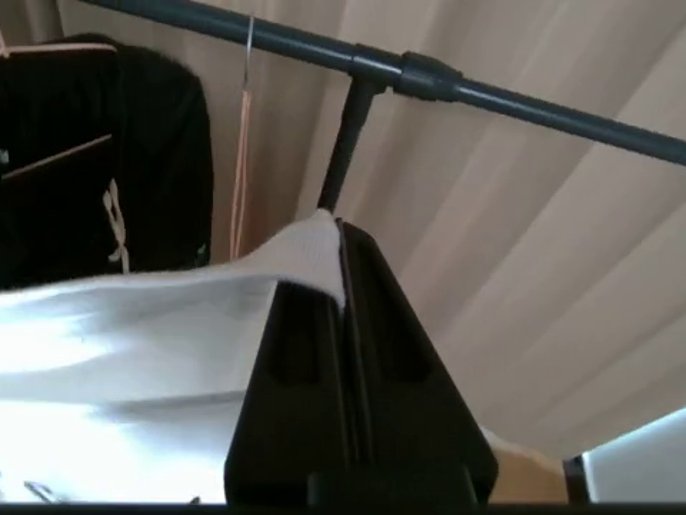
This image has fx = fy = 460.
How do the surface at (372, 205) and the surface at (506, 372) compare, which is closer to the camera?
the surface at (372, 205)
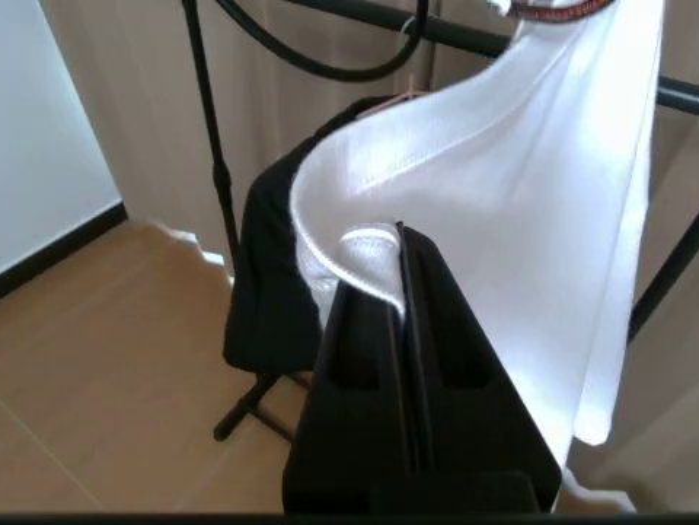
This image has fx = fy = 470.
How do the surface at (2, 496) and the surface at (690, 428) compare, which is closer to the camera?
the surface at (690, 428)
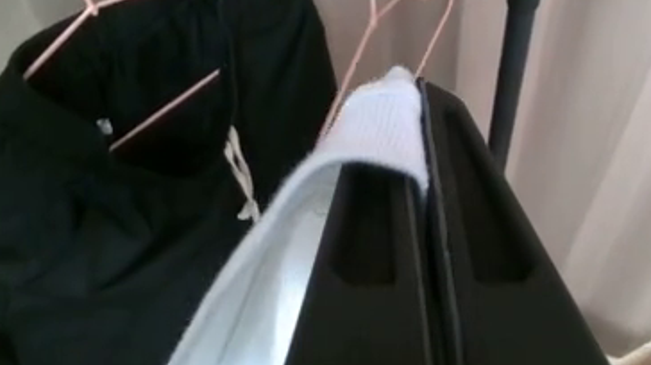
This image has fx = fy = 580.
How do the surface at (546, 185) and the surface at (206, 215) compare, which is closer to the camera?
the surface at (206, 215)
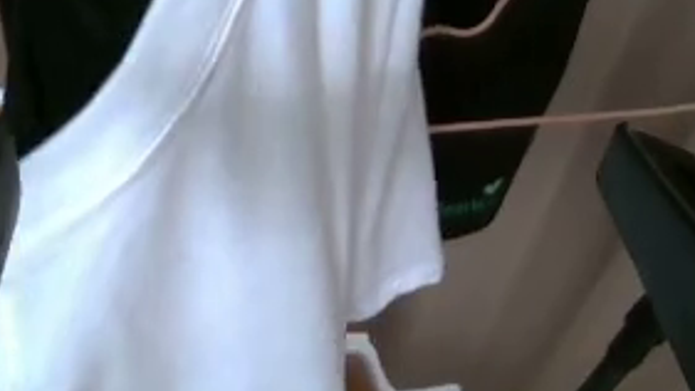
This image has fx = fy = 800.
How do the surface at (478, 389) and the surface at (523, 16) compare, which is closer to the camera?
the surface at (523, 16)
